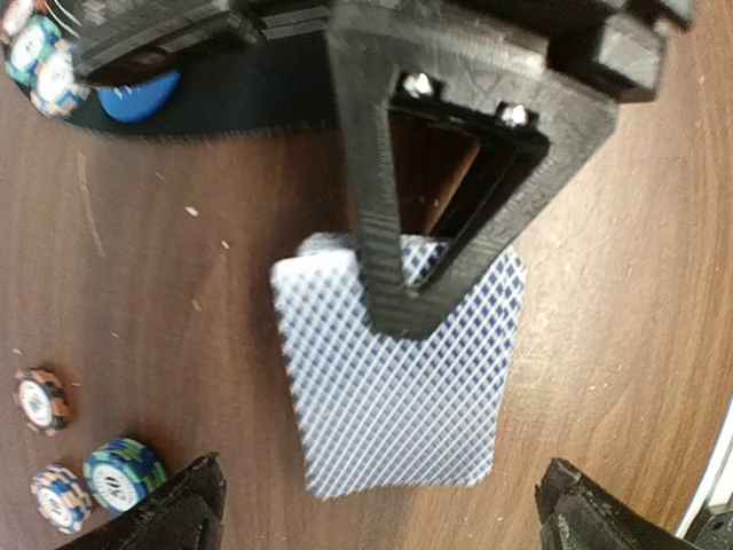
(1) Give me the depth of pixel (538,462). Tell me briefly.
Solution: 15.2 centimeters, roughly.
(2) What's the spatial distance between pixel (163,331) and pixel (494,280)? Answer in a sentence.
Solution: It comes to 13.7 centimeters.
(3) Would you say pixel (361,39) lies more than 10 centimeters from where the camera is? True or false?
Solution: False.
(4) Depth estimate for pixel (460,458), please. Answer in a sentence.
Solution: I'd say 11.8 centimeters.
